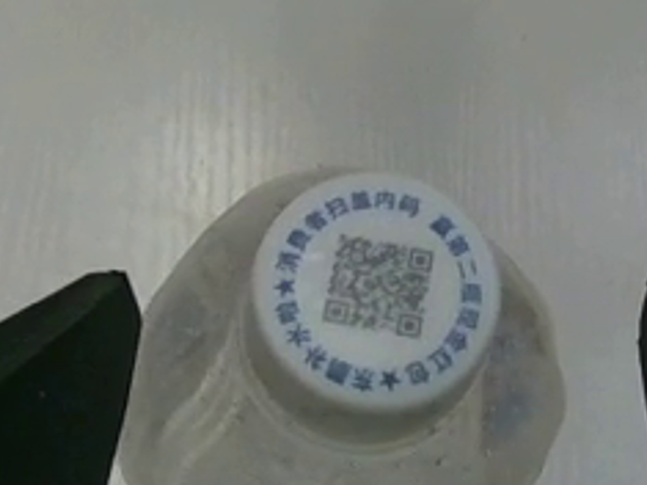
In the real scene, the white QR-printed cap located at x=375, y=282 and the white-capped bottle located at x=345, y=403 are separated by 14 mm, point to point.
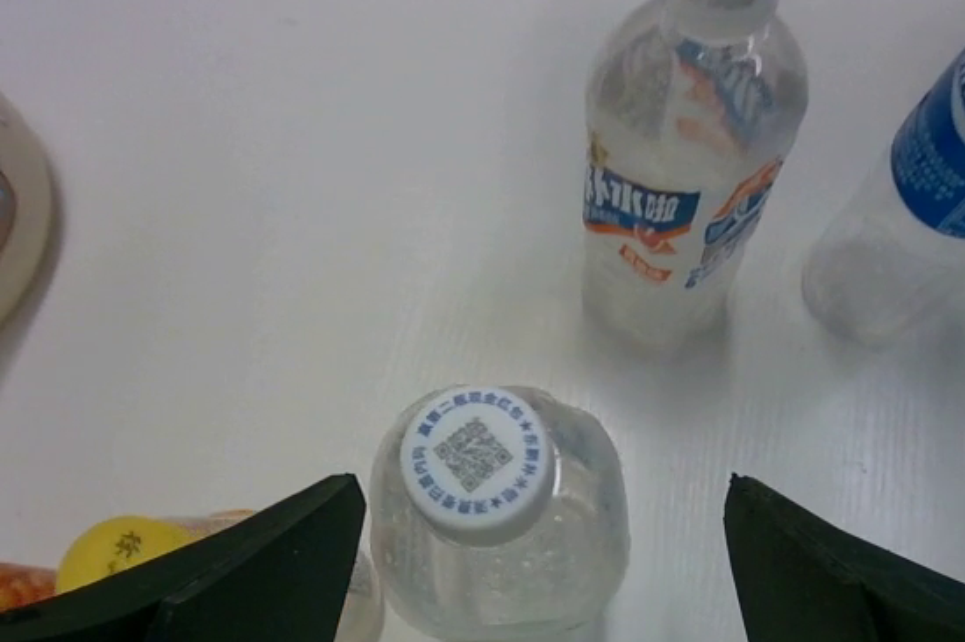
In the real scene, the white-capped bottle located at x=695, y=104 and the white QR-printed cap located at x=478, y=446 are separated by 130 mm, point to point.
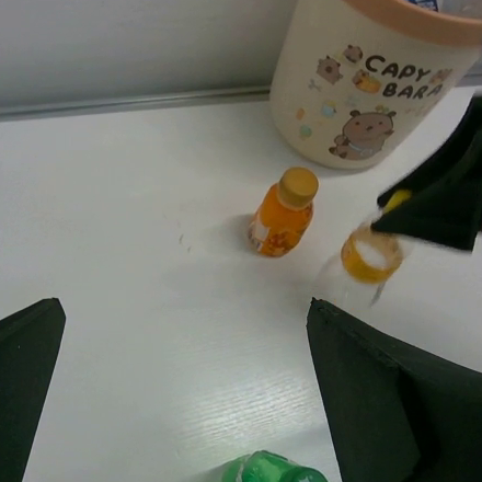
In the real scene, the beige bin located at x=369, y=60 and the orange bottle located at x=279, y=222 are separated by 200 mm, point to point.
